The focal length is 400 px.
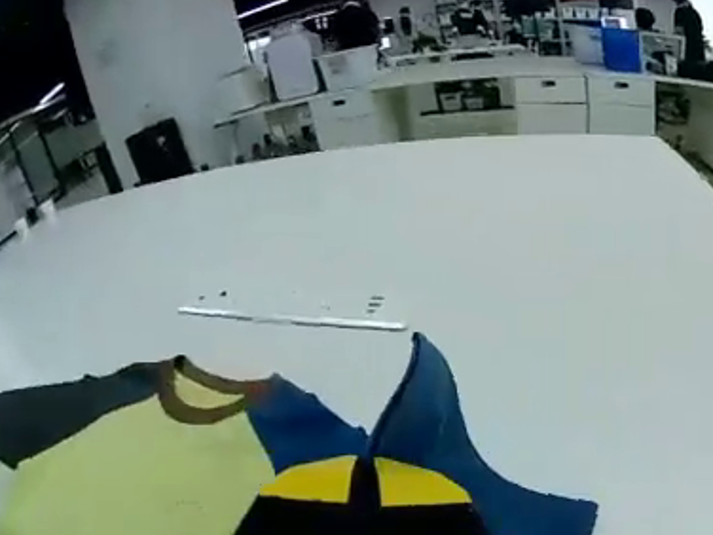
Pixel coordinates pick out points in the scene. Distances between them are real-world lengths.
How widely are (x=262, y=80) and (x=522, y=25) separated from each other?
400.1 centimetres

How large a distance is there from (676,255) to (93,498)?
0.61m

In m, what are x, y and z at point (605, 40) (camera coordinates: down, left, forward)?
(-1.272, -1.393, 1.652)

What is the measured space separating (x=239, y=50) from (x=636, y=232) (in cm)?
328.8

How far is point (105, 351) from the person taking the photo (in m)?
0.42

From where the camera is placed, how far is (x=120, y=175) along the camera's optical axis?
2.77 meters

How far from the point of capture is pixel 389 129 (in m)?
2.31

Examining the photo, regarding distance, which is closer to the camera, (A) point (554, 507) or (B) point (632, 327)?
(A) point (554, 507)

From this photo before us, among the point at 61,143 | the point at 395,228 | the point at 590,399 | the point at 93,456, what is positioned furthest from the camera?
the point at 61,143

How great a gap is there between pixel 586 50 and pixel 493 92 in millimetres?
2364

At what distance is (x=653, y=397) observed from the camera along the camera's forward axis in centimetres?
21.8

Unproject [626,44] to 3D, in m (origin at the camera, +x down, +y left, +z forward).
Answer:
(-1.214, -1.465, 1.554)

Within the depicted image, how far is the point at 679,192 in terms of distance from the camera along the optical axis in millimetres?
440

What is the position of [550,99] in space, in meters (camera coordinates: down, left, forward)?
(-0.867, -1.001, 1.760)

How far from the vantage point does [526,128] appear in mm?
1892

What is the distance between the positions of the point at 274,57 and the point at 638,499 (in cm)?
248.0

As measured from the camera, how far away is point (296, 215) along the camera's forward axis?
0.64 m

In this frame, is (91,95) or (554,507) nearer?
(554,507)

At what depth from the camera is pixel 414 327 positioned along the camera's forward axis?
0.35 m

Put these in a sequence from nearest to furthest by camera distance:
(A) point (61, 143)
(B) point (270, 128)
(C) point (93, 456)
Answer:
(C) point (93, 456)
(B) point (270, 128)
(A) point (61, 143)

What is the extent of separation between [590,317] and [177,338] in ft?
1.39

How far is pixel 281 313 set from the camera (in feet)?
1.35

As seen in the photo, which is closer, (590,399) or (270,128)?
(590,399)
